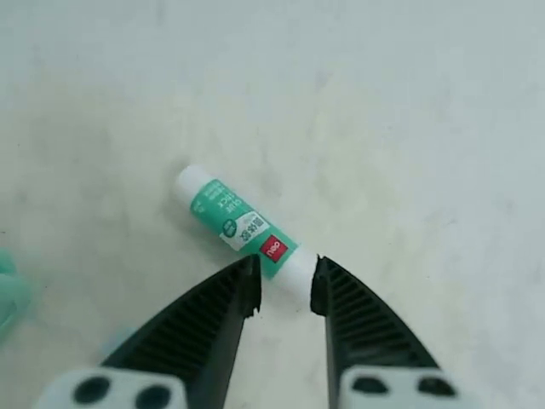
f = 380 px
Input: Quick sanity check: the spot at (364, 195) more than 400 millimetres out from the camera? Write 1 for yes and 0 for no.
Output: 0
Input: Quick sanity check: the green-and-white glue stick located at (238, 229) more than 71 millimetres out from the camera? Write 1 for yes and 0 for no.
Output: 1
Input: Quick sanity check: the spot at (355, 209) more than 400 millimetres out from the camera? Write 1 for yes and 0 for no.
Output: 0
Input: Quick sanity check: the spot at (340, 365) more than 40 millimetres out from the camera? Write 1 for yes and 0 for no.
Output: 1
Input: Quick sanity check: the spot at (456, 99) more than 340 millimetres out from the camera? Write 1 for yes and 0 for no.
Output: 0
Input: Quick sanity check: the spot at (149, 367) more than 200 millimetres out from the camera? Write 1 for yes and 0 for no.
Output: 0
